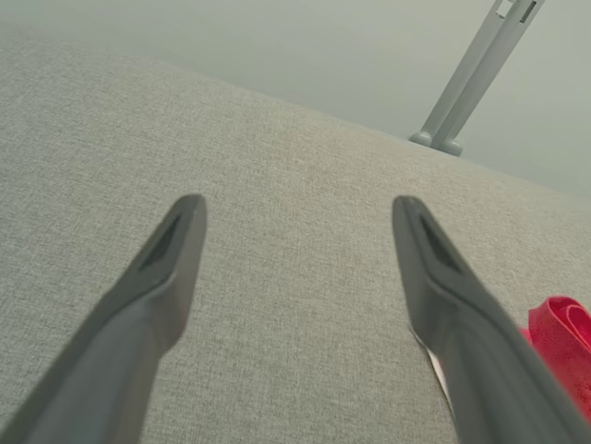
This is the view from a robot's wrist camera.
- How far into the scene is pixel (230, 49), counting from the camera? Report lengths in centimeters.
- I'd say 70 cm.
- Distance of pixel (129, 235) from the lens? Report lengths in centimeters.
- 27 cm, roughly.
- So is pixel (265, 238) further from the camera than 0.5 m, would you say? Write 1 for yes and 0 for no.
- 0
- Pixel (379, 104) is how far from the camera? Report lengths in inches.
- Around 30 in.
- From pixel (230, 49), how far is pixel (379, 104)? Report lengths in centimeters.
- Just about 26 cm.
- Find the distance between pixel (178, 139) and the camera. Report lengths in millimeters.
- Approximately 347 mm.
